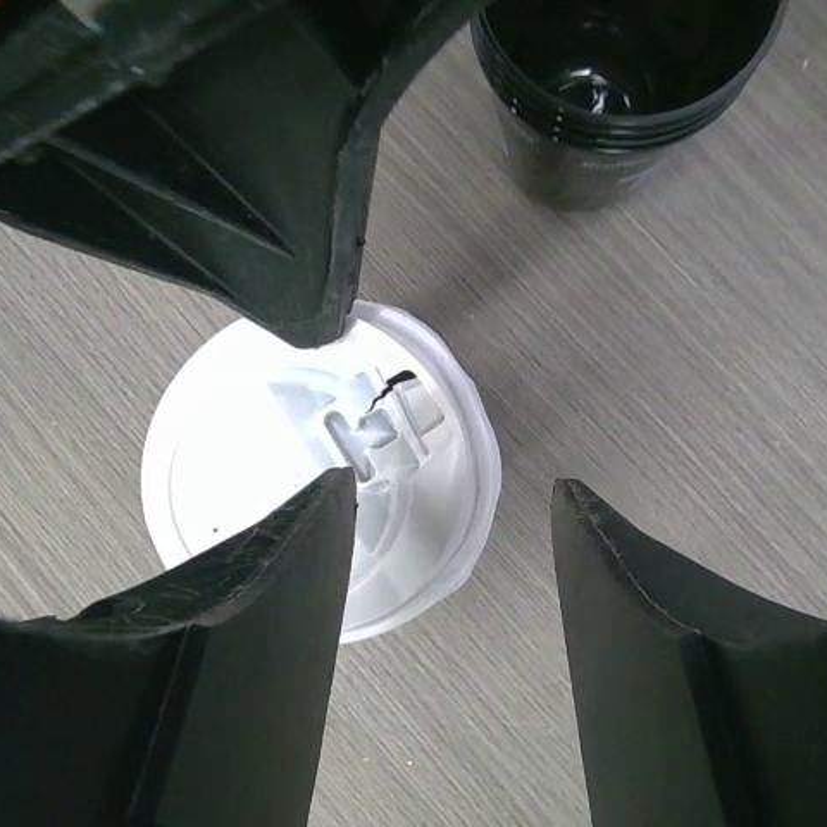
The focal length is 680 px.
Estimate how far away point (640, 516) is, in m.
0.29
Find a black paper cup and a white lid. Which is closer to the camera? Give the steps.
Black paper cup: pixel (600, 81), depth: about 28.0 cm
White lid: pixel (259, 414), depth: about 16.6 cm
Comparison: 16.6 < 28.0
Closer to the camera: white lid
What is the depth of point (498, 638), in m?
0.28
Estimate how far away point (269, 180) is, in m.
0.11
